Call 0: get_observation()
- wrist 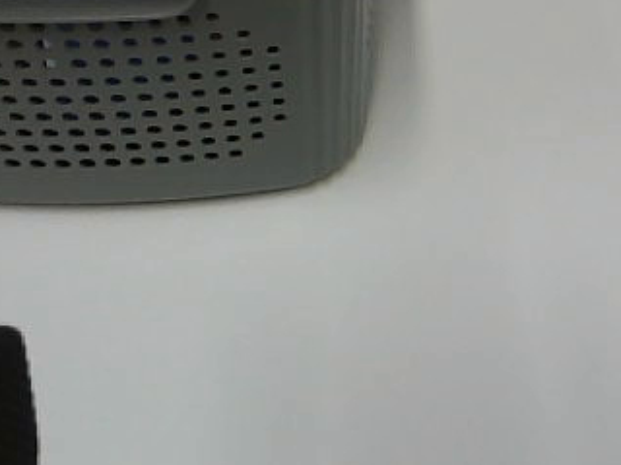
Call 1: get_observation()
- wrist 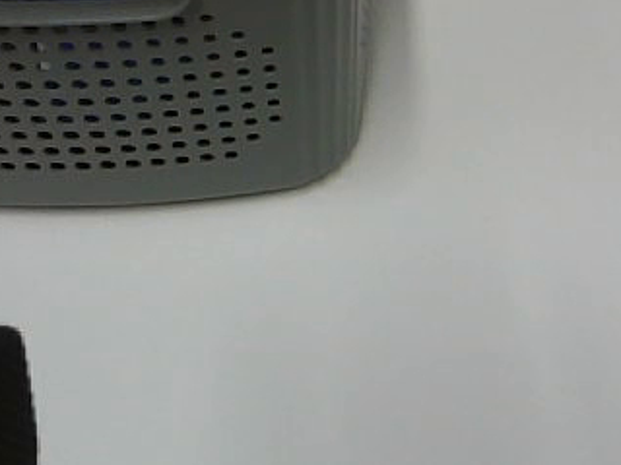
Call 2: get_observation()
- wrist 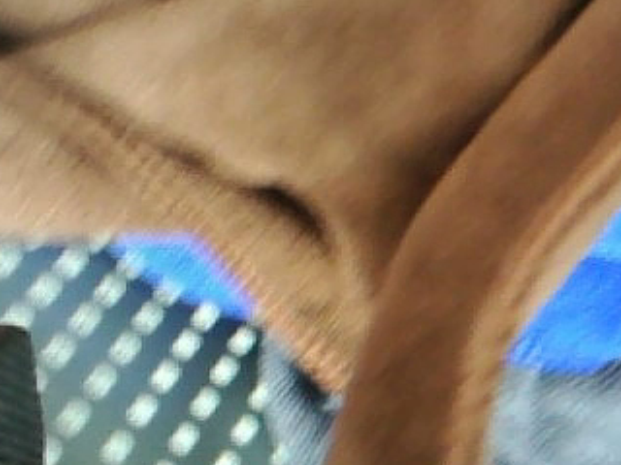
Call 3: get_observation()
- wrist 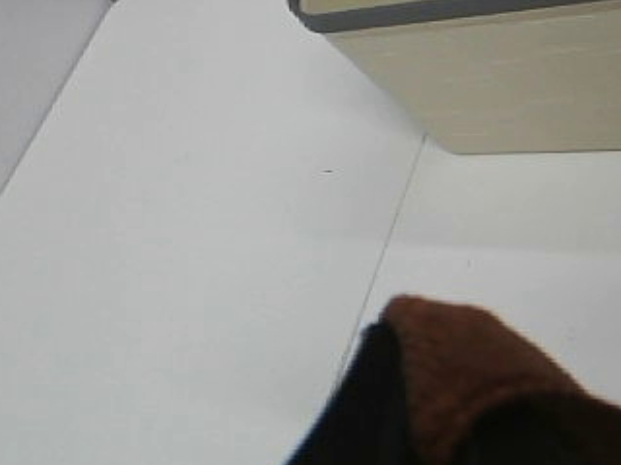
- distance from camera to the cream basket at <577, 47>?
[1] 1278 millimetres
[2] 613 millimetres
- [2]
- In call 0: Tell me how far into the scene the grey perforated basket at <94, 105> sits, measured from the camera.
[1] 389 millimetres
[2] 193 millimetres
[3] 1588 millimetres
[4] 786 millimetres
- [1]
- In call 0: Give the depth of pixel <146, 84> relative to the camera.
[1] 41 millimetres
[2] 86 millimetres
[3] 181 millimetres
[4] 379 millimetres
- [4]
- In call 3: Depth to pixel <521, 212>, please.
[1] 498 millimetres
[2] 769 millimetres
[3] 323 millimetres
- [2]
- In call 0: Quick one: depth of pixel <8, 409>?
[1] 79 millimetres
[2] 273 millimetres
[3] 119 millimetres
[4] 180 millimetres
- [3]
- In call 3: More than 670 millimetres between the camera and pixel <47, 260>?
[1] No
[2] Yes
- [2]
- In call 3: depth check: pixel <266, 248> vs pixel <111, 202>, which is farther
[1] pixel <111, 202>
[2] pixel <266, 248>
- [1]
